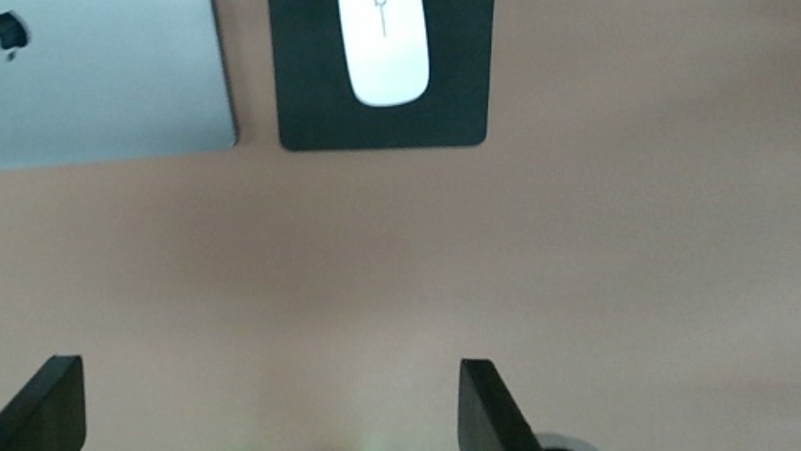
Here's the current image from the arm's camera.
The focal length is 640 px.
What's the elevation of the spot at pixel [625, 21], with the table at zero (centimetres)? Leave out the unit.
0.0
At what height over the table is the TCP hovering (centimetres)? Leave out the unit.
33.6
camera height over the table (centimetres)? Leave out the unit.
46.1
